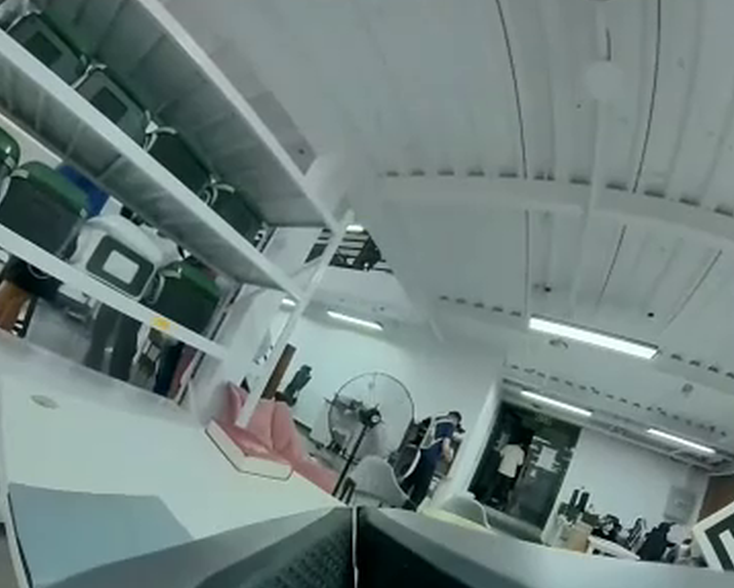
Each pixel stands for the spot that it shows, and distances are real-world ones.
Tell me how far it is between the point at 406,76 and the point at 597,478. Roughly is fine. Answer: 6.8 metres
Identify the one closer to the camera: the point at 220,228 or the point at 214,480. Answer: the point at 214,480
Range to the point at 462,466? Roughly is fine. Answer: 4.3 metres
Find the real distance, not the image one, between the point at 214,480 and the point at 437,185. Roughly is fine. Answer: 2.6 metres
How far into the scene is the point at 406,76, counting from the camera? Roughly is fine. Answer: 1.9 metres
